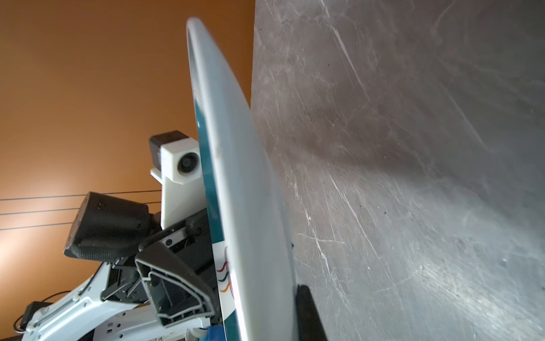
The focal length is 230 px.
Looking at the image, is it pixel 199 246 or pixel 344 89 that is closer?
pixel 199 246

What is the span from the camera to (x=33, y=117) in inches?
23.56

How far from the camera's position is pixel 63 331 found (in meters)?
0.342

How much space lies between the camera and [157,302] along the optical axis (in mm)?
197

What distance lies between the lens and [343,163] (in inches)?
11.87

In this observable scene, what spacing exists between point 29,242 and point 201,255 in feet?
2.368

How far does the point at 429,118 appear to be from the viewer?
0.630 ft

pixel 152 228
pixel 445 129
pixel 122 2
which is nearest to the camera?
pixel 445 129

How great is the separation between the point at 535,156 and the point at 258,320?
0.184 m

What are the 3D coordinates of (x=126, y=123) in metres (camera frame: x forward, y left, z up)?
(0.656, 0.395, 0.121)

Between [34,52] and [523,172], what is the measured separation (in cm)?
86.9

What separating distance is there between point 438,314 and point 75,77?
0.817 meters

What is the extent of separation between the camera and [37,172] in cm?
62.9

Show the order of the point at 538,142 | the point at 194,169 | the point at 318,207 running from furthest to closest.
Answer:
the point at 318,207 → the point at 194,169 → the point at 538,142

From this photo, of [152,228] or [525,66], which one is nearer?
[525,66]

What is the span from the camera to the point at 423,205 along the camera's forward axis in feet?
0.652

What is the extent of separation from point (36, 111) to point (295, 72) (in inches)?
25.13

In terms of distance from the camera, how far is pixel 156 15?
24.18 inches

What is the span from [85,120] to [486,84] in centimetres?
79.3

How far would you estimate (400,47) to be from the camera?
8.52 inches

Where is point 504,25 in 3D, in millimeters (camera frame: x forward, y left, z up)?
(142, -155, 90)

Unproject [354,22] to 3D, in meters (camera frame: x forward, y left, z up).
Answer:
(0.276, -0.102, 0.171)

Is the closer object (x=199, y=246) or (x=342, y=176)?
(x=199, y=246)
